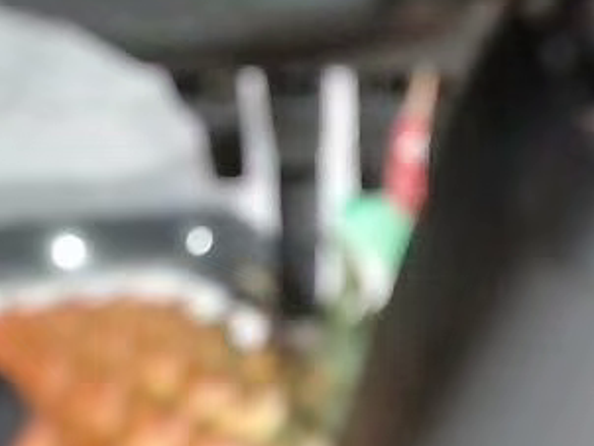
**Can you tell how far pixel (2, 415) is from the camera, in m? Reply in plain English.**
Pixel (2, 415) has a depth from the camera of 0.100m.

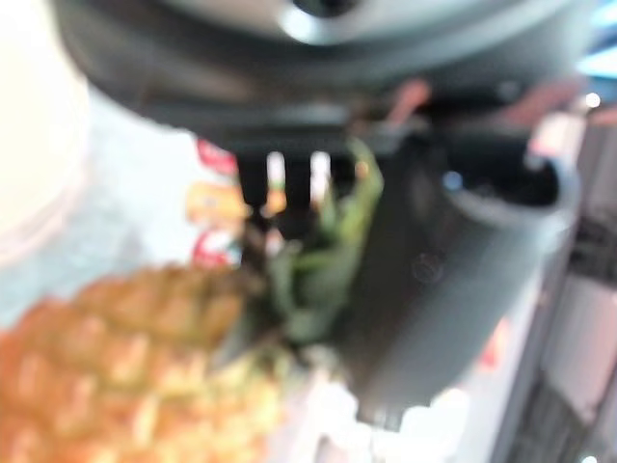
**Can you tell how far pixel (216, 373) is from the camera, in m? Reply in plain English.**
Pixel (216, 373) has a depth from the camera of 0.097m.

